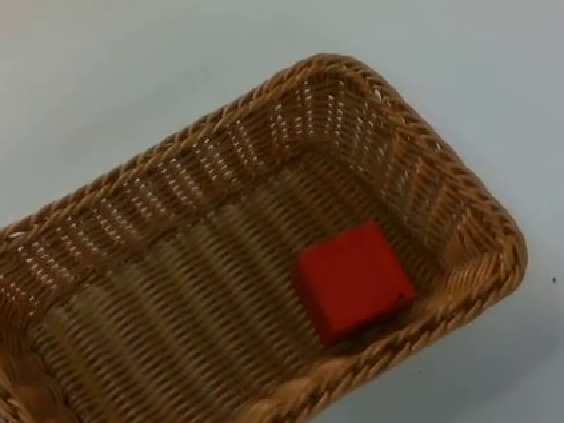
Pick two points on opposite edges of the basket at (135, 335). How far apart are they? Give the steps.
Physical size ~ 18.4 cm
Edges: (144, 153), (314, 414)
Apparent size = sqrt((314 - 144)**2 + (414 - 153)**2) = 311 px
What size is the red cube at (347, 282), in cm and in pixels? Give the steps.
Physical size ~ 5.8 cm
Edges: (304, 305), (395, 258)
Apparent size = sqrt((395 - 304)**2 + (305 - 258)**2) = 102 px
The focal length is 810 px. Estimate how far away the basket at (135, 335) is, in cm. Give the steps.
Depth = focal length * physical size / apparent size = 810 * 18.4 / 311 = 47.9 cm
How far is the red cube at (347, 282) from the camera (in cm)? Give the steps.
Depth = focal length * physical size / apparent size = 810 * 5.8 / 102 = 46.1 cm
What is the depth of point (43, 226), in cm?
46.8
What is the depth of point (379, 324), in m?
0.46
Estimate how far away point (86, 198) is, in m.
0.47
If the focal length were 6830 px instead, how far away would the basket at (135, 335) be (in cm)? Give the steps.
Depth = focal length * physical size / apparent size = 6830 * 18.4 / 311 = 404.1 cm
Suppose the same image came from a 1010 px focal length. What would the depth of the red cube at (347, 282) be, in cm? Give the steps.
Depth = focal length * physical size / apparent size = 1010 * 5.8 / 102 = 57.4 cm
